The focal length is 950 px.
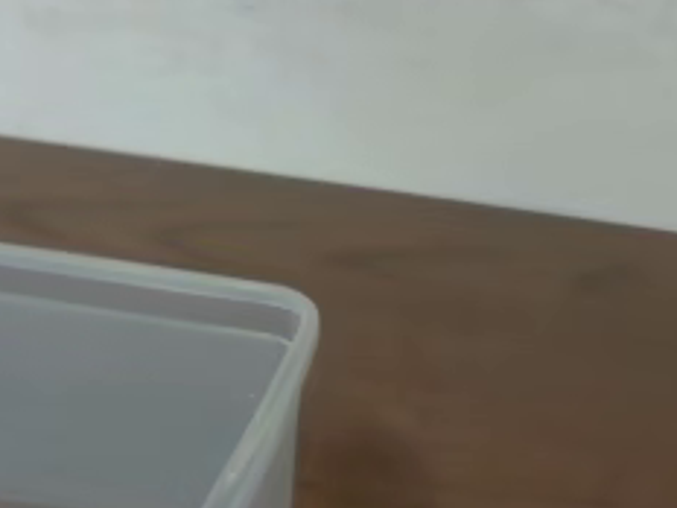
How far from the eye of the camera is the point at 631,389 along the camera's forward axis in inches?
16.85

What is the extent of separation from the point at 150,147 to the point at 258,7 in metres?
0.12

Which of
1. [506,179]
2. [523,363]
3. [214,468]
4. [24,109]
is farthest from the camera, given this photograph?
[24,109]

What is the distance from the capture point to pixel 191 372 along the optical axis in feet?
1.04

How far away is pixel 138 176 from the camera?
63.5 cm

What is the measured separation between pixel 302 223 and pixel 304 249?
33 millimetres

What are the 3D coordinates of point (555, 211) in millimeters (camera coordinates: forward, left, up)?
(602, -140, 28)

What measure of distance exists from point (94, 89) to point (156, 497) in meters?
0.37

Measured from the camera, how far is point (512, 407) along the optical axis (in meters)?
0.42

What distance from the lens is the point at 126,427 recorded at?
0.34 meters

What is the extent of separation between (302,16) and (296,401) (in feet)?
1.20

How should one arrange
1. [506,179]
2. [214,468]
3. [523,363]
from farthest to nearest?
[506,179], [523,363], [214,468]

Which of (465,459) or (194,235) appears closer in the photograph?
(465,459)

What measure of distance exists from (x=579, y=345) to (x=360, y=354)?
0.359 feet

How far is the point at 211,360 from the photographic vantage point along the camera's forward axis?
1.028 ft

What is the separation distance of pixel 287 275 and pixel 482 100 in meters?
0.17

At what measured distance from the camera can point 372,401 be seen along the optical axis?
42.1 centimetres

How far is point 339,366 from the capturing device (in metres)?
0.45

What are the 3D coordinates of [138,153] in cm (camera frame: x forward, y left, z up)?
(66.5, 12.6, 6.4)

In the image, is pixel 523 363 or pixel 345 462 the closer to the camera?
pixel 345 462

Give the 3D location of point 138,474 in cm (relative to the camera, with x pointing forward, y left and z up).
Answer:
(34.3, 6.8, -7.7)

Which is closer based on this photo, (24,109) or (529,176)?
(529,176)

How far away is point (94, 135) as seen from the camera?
0.67 m
